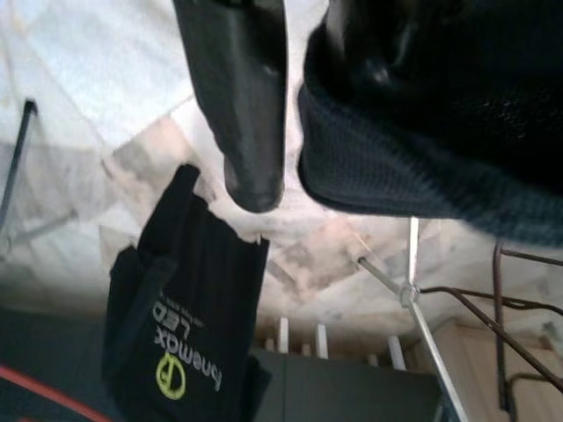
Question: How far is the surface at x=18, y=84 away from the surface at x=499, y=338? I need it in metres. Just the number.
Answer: 1.404

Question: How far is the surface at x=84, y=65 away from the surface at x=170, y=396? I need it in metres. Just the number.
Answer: 0.734

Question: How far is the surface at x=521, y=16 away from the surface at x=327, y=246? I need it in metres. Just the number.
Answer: 1.175

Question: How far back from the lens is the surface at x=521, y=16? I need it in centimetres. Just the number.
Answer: 8.2

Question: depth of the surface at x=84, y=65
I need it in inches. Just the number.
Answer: 31.5

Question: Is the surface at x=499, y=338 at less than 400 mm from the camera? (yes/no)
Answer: No

